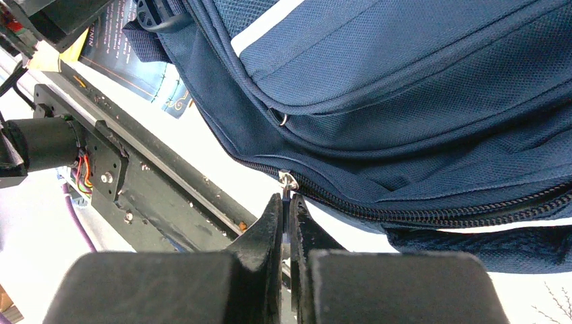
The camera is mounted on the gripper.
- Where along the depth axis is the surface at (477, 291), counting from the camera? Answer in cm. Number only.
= 3.1
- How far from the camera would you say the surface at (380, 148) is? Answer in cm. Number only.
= 16.2
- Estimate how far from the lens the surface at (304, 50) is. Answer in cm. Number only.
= 14.2
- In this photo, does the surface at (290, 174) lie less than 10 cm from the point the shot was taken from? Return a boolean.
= false
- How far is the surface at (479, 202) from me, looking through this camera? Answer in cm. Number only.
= 13.2
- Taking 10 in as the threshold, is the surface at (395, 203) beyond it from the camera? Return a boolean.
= false
